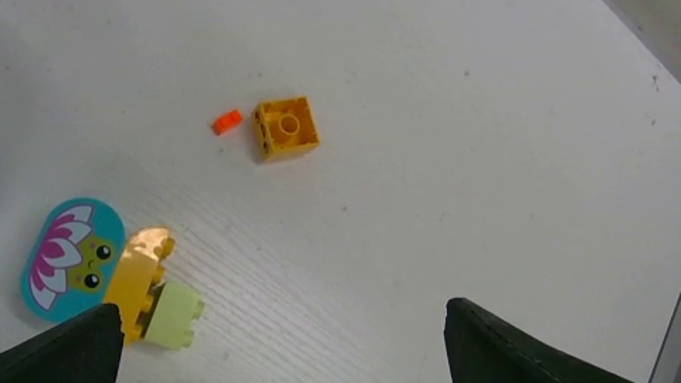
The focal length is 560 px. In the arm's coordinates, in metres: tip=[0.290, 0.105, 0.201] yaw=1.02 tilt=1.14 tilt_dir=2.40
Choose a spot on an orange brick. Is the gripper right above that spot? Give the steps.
Orange brick: at (227, 122)
Where the gripper would land: (185, 343)
Gap right in the picture ≈ 0.023 m
Gap up in the picture ≈ 0.130 m
Picture right, in the arm's axes = (cos(yaw), sin(yaw)) = (cos(1.02), sin(1.02)) = (0.523, 0.852)
Picture up, in the arm's axes = (-sin(yaw), cos(yaw)) = (-0.852, 0.523)
Move = gap right × picture right + gap up × picture up = 0.023 × (0.523, 0.852) + 0.130 × (-0.852, 0.523) = (-0.099, 0.088) m
Target = tip + move = (0.290, 0.105) + (-0.099, 0.088) = (0.191, 0.193) m
Length of the move = √((-0.099)² + 0.088²) = 0.132 m
Lined up (within 0.02 m)? 0.132 ≥ 0.02, so no
